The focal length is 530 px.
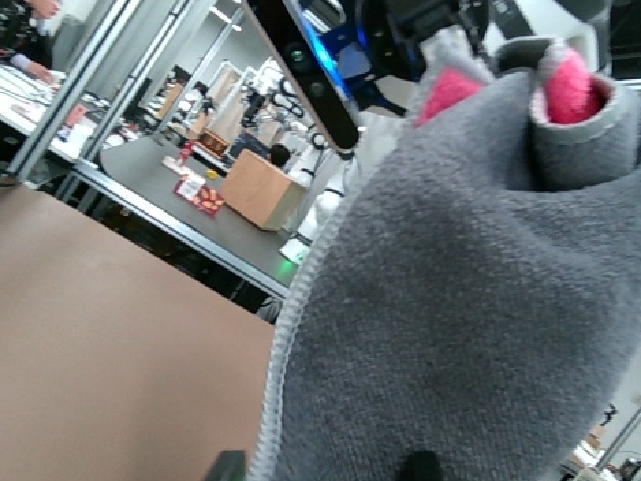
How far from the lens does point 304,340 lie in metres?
0.133

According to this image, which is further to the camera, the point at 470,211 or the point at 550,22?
the point at 550,22

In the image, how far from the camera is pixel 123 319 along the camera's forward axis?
104.8 centimetres

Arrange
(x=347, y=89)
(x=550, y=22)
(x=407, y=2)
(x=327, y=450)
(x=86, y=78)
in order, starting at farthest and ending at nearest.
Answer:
(x=86, y=78) > (x=550, y=22) > (x=347, y=89) > (x=407, y=2) > (x=327, y=450)

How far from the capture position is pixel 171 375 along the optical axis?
37.34 inches

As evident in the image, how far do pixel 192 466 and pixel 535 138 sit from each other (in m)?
0.721

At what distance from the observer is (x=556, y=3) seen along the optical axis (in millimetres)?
378

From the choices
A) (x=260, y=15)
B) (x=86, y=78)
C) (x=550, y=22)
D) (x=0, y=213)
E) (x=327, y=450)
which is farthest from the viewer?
(x=86, y=78)

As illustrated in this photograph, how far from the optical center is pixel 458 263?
140 millimetres

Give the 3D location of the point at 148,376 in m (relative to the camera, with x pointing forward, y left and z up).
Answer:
(0.896, 0.287, -0.228)

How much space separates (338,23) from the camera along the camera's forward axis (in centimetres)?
32.8

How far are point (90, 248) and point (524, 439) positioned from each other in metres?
1.301

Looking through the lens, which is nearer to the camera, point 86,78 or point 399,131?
point 399,131

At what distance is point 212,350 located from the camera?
115.9 cm

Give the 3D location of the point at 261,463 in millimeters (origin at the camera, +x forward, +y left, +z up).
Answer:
(124, 14, -53)

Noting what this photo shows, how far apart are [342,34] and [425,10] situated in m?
0.102

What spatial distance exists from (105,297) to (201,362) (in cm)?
23.1

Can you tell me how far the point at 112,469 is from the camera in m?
0.646

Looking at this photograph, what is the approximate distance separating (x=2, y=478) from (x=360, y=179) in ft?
1.903

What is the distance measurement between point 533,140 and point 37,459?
638 millimetres

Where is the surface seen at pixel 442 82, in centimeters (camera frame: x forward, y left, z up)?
(16.3, -3.7, 4.8)

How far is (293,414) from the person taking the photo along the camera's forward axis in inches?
5.10

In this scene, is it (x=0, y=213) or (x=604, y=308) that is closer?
(x=604, y=308)
